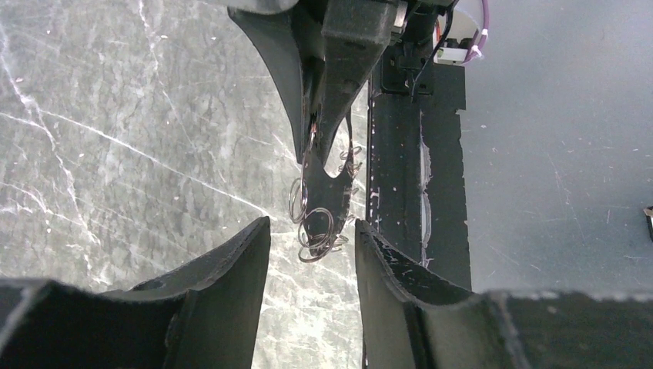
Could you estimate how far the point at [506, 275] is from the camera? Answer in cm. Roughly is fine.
38 cm
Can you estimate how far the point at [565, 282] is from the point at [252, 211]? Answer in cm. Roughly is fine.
37 cm
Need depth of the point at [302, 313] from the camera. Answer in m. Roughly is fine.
0.36 m
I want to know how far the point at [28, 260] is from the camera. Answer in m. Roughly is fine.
0.36 m
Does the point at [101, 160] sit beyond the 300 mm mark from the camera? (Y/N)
Y
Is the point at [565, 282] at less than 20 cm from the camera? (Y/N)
N
